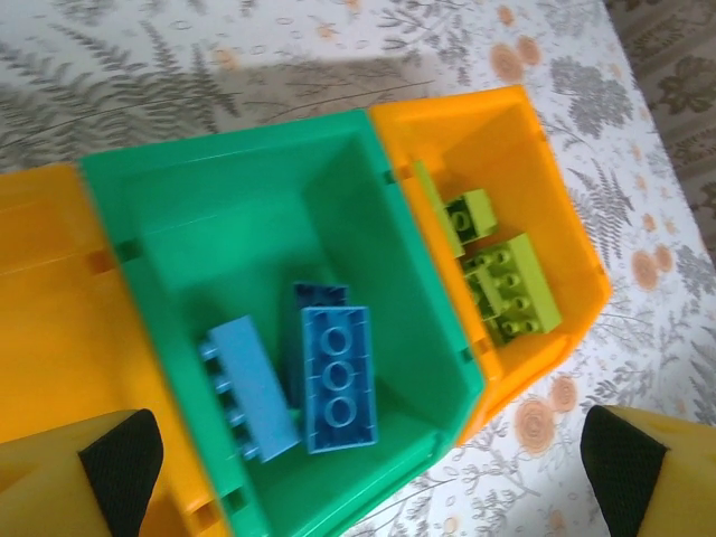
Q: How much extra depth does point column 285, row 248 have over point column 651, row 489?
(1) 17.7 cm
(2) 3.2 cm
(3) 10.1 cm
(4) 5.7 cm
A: (1) 17.7 cm
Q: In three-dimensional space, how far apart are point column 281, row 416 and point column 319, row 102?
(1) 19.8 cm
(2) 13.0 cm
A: (1) 19.8 cm
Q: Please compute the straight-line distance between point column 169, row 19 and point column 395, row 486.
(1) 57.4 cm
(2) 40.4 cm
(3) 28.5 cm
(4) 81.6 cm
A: (3) 28.5 cm
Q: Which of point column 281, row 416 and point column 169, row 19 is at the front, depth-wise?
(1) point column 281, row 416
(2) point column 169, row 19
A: (1) point column 281, row 416
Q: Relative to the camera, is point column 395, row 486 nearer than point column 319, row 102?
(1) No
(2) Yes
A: (2) Yes
